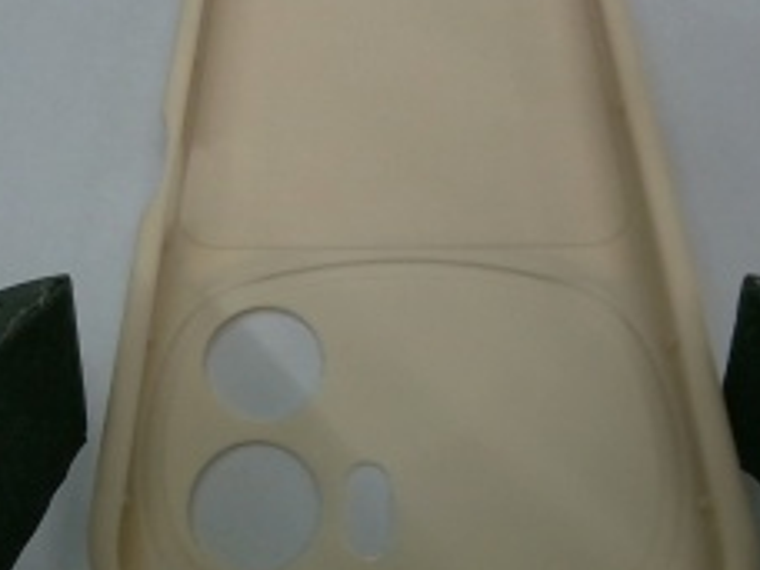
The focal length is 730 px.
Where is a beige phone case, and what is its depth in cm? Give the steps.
Location: (418, 198)
Opposite edges: (138, 260), (688, 260)
Size in pixels = 688 - 138 = 550 px
Actual size ≈ 7.7 cm
Distance from the camera = focal length * actual size / size in pixels = 730 * 7.7 / 550 = 10.2 cm
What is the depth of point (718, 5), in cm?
14.1
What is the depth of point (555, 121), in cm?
11.9
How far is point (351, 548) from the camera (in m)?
0.088
